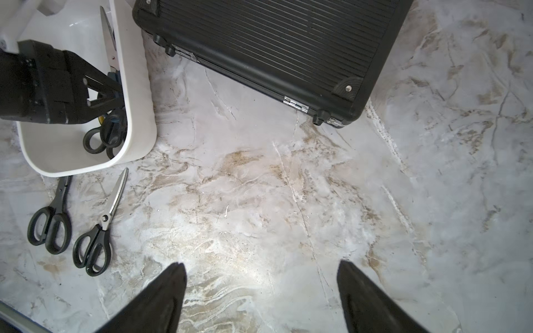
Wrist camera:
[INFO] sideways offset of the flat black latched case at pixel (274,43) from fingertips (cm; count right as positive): 1.1
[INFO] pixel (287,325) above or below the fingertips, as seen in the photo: below
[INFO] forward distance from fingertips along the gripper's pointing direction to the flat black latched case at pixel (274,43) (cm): 17.8
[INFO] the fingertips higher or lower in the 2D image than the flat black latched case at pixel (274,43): lower
